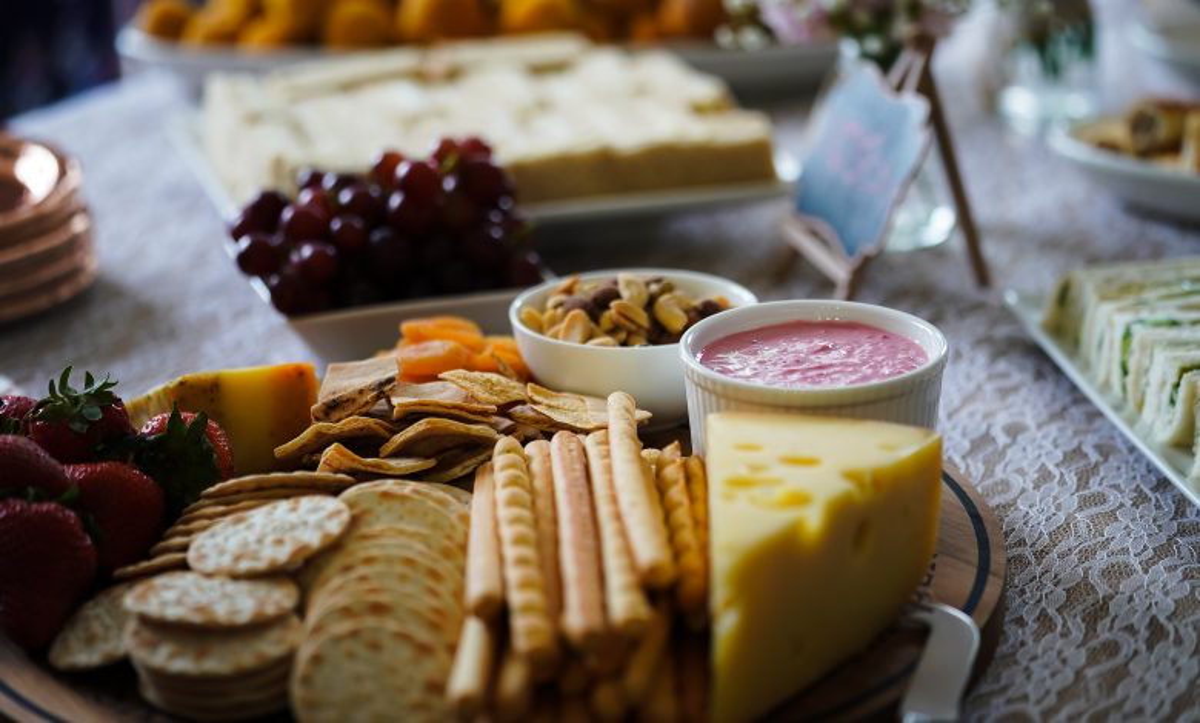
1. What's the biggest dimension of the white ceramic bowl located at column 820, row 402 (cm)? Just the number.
8.6
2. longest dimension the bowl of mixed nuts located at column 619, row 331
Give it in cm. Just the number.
9.2
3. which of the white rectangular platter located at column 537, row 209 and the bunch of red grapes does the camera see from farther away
white rectangular platter
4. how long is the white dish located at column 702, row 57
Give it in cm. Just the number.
45.9
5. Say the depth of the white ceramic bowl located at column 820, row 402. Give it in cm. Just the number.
62.4
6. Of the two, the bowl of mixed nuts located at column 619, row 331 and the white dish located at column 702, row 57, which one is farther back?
white dish
